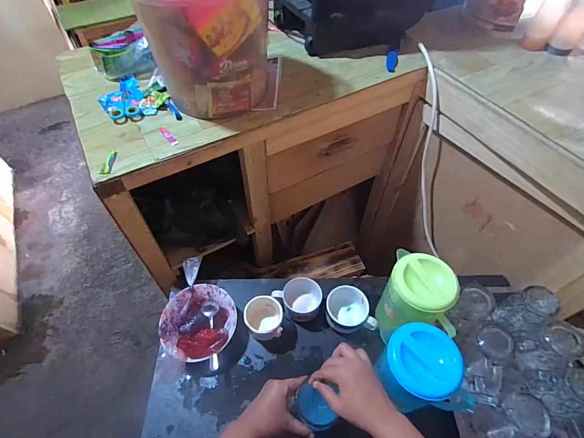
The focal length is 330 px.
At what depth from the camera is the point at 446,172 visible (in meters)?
0.926

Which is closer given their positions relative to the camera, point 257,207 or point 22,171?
point 257,207

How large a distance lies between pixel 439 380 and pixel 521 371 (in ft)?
0.954

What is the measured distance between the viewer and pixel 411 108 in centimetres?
90.5

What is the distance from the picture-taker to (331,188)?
1.073 m

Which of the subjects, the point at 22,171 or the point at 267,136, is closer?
the point at 267,136

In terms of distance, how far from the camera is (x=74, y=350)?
57.56 inches

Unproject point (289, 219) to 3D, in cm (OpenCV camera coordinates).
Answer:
(-1.1, 0.2, 113.2)

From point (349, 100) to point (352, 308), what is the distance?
47.4 cm

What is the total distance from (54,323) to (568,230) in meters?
1.922

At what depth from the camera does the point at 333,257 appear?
0.993m

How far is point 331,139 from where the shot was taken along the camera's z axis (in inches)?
33.24

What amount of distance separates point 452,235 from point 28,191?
236.7 centimetres

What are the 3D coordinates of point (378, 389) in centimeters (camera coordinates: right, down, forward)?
(12.3, 24.3, 47.9)

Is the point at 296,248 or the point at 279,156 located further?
the point at 296,248

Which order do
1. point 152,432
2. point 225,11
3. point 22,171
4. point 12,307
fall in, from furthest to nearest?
point 22,171, point 12,307, point 152,432, point 225,11

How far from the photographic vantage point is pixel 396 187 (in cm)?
111.0

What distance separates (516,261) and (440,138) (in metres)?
0.365

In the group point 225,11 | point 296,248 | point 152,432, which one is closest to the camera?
point 225,11

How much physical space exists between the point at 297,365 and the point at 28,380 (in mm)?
1395

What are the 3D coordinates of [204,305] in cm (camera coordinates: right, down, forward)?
(-19.0, 18.6, 71.8)

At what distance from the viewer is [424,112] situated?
2.880 feet

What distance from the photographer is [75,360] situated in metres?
1.439
